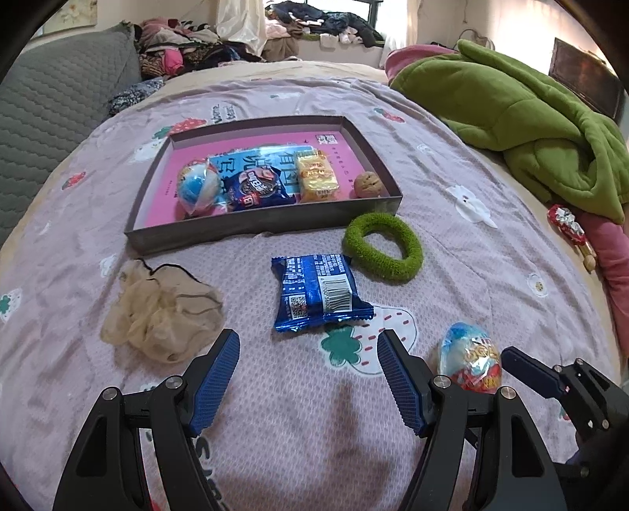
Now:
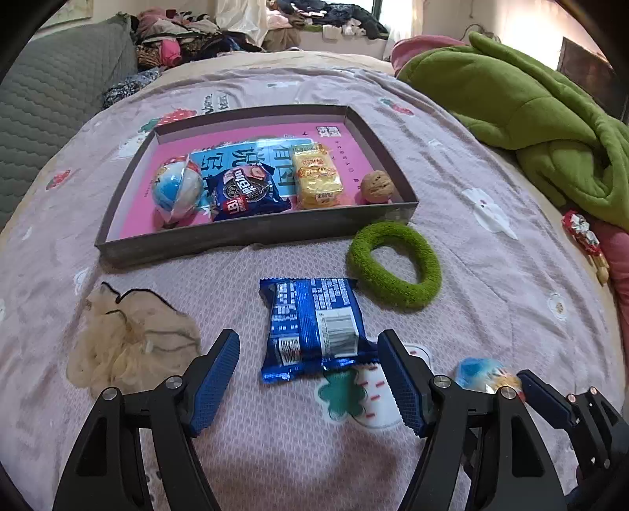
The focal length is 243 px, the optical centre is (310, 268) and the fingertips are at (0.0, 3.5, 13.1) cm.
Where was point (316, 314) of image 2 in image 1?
[318, 279]
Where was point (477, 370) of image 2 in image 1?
[459, 334]
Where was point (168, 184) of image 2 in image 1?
[193, 182]
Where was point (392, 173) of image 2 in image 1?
[381, 174]
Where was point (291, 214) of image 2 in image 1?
[296, 206]
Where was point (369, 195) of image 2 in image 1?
[361, 192]
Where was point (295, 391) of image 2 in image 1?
[301, 344]
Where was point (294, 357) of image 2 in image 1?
[301, 311]
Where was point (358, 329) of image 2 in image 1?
[352, 289]
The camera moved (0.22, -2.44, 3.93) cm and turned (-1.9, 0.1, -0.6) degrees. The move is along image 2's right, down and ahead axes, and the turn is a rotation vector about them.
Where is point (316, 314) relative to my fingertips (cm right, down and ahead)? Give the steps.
Same point in image 1: (318, 279)
Lens distortion: small
With the camera's turn undone = (318, 279) rotated by (1.9, -0.1, 0.6) degrees = (317, 271)
Disparity in y = 271 - 314 = -43 px
Pixels from centre = 271 - 268 = 3 px
Depth = (focal length · move down - pixels from centre · move ahead) / disparity = (243 · (-2.44) - 3 · 3.93) / (-43) = (-592.92 - 11.79) / (-43) = -604.71 / (-43) = 14.1 cm
Right of the camera = (x - centre x) · depth / focal length = (316 - 310) · 14.1 / 243 = 0.3 cm
Down from the camera = (y - centre y) · depth / focal length = (314 - 268) · 14.1 / 243 = 2.7 cm
From the fingertips = (right, down, depth) - fingertips = (0.3, 2.7, 14.1) - (0.0, 3.5, 13.1) = (0.3, -0.8, 1.0) cm
Between the fingers? maybe
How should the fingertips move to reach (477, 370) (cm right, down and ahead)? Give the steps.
Same point in image 1: (459, 334)
Lens distortion: too large to triangulate
Estimated depth ≈ 11.9 cm
Right of the camera ≈ 10.7 cm
Down from the camera ≈ 6.5 cm
From the fingertips = (right, down, depth) - fingertips = (10.7, 6.5, 11.9) - (0.0, 3.5, 13.1) = (10.7, 3.0, -1.2) cm
Between the fingers? no
